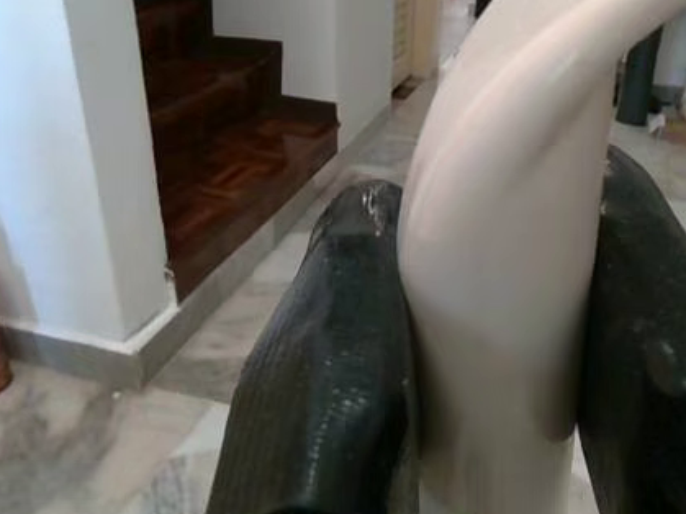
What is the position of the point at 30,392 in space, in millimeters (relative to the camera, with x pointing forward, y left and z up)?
(1259, 553, -238)

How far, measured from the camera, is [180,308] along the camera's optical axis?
1320 mm

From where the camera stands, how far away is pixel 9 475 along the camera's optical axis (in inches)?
43.15

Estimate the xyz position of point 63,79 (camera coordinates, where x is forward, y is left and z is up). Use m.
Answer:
(0.972, 0.397, 0.255)

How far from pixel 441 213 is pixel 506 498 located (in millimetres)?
41

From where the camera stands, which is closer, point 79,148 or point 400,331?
point 400,331

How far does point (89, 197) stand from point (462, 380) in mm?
1079

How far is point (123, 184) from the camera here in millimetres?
1092

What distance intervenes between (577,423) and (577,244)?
30mm

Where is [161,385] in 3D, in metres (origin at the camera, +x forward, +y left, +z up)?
(1.263, 0.328, -0.232)

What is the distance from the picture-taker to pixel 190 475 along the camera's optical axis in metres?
1.080

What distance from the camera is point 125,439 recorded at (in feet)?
3.779

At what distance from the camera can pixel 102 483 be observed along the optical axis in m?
1.076

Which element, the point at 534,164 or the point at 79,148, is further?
the point at 79,148

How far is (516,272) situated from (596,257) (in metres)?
0.011

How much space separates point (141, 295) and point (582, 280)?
1.217 meters

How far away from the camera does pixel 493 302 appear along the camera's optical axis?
0.202 feet

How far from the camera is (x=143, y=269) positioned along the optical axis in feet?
3.931

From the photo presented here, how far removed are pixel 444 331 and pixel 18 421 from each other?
128.6 cm

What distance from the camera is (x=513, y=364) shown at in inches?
2.61
